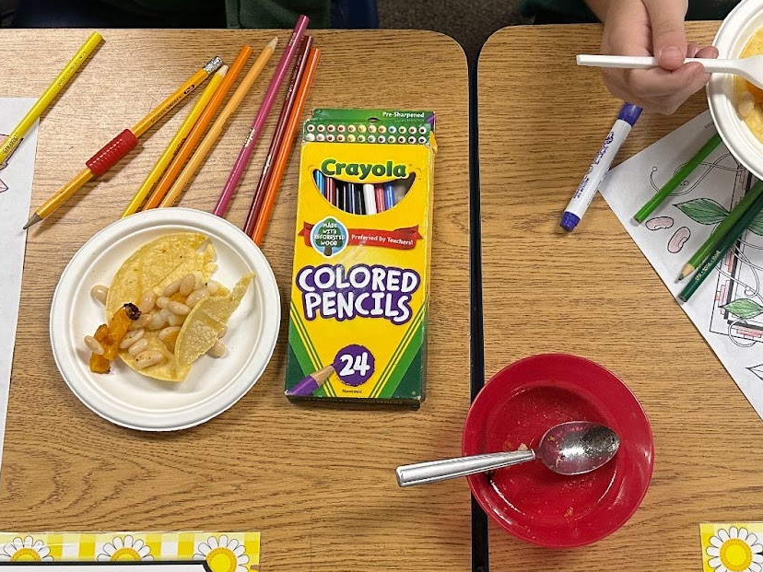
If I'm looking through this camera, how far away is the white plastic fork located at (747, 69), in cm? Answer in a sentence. The depth is 85.9 centimetres.
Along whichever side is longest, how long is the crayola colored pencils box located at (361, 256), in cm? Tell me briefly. Maybe 20.1 centimetres.
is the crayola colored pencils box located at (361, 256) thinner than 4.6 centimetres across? no
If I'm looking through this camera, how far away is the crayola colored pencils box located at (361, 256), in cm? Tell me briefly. Maybe 87.9 centimetres.
